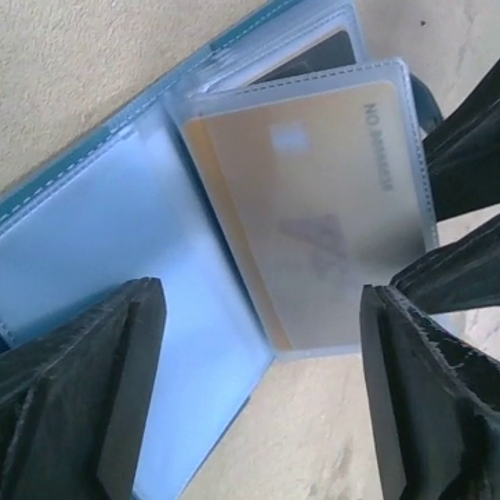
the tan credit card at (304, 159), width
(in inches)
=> about 2.2 in
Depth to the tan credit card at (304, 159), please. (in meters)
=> about 0.155 m
